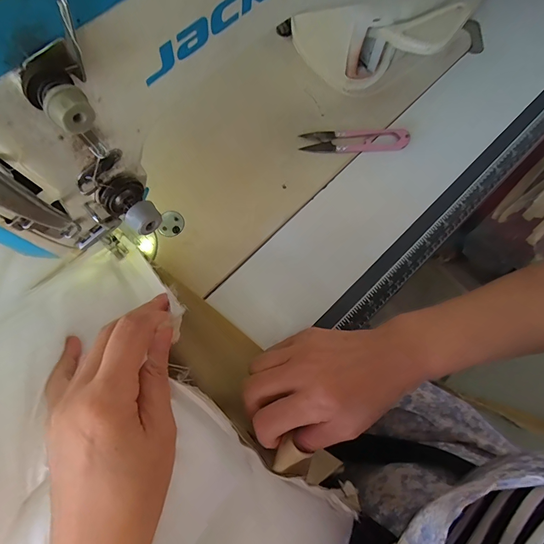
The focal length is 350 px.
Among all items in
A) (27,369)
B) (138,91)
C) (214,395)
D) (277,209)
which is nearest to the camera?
(138,91)

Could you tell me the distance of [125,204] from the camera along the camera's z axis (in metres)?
0.20

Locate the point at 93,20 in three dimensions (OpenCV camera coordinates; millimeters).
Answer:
(-64, -89, 126)

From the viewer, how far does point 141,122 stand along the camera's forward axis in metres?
0.18

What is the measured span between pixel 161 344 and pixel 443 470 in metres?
0.32

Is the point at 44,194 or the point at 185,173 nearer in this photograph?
the point at 44,194

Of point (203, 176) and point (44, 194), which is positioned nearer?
point (44, 194)

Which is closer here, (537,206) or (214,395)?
(214,395)

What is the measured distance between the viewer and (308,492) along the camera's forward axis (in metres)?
0.27

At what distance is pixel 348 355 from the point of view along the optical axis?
244 mm

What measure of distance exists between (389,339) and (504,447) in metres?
0.30

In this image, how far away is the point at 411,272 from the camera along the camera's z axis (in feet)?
1.05

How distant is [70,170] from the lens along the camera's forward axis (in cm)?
16.9

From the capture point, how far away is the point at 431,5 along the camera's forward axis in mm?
258

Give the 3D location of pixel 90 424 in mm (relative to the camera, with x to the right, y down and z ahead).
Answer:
(-83, 70, 163)

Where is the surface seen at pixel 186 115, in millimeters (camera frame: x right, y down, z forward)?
(-85, -157, 353)

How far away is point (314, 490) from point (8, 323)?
247 mm

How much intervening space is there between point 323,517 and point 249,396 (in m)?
0.12

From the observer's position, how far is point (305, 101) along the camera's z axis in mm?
354

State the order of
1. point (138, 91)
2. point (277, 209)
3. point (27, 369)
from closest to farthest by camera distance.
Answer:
point (138, 91)
point (27, 369)
point (277, 209)

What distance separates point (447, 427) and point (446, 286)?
71.1cm

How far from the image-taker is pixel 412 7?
0.825 ft

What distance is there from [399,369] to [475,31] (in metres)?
0.36
